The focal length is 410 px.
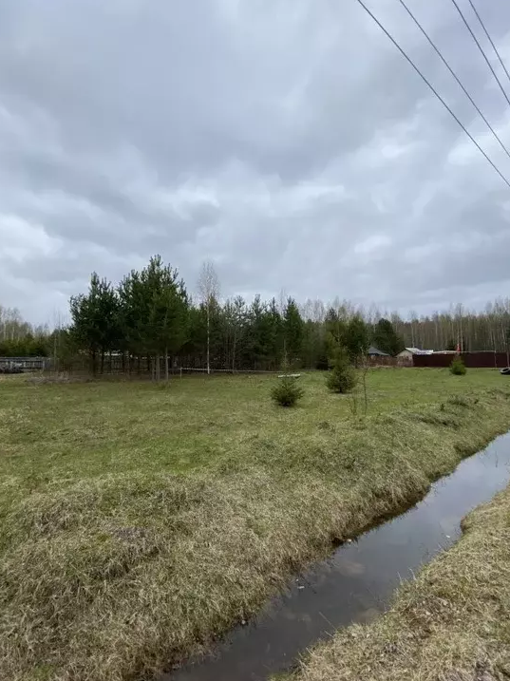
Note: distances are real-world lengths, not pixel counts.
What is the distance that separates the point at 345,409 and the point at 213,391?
305 inches

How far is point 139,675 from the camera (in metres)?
3.46

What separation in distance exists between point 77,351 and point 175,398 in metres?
16.5

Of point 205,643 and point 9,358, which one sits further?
point 9,358

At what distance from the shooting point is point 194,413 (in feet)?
42.8

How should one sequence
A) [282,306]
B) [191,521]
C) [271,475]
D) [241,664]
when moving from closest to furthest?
[241,664]
[191,521]
[271,475]
[282,306]

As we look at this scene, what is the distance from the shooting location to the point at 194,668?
11.8 ft

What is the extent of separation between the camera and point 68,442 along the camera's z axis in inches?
360

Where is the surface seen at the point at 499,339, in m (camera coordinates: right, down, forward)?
(39.57, -0.10, 66.58)

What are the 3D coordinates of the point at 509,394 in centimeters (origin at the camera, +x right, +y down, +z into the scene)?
(1171, 251, 1889)

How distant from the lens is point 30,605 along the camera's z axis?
374 centimetres

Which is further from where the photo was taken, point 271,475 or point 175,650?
point 271,475

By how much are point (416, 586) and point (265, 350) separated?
2994 cm

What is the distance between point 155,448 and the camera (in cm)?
837

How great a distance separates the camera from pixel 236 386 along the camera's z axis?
2290 centimetres

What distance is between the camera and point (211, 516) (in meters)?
5.37

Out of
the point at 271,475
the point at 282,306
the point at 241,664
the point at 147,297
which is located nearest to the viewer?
the point at 241,664

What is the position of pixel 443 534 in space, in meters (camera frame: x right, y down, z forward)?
(2.78, 2.87, 6.07)

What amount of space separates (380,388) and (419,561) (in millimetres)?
16279

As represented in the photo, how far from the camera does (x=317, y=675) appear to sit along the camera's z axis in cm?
316

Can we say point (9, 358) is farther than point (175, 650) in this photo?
Yes

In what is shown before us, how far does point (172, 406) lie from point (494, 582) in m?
12.0

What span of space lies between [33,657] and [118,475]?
10.0 feet
